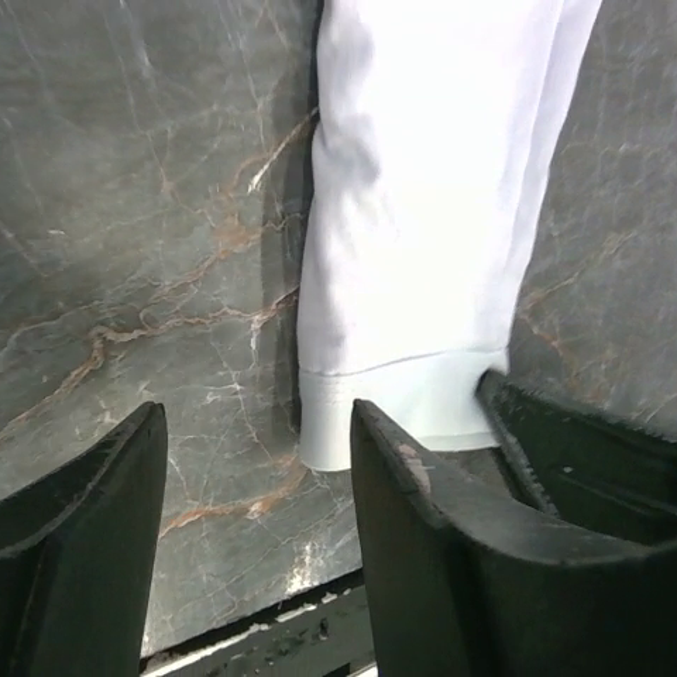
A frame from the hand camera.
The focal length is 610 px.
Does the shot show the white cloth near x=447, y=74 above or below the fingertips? above
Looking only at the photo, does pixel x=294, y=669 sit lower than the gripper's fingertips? yes
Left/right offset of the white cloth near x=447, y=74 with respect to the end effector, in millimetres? right: 55
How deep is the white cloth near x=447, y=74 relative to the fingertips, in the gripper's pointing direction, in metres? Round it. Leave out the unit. 0.09
